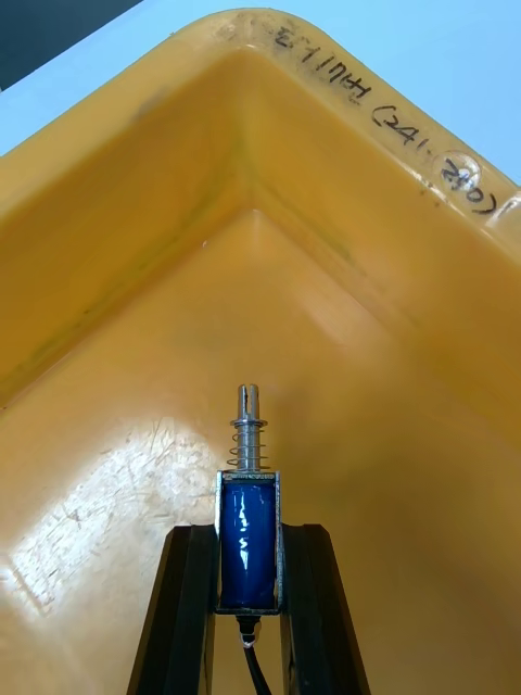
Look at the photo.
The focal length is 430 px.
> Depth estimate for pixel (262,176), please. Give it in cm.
Approximately 15.1 cm.
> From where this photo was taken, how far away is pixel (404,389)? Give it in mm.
Its depth is about 152 mm.
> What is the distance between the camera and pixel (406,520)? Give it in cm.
I'd estimate 14.0 cm.
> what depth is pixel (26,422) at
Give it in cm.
Its depth is about 15.3 cm.
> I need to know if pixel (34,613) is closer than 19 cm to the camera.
Yes.
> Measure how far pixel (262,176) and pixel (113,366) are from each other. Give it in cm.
I get 8.7 cm.
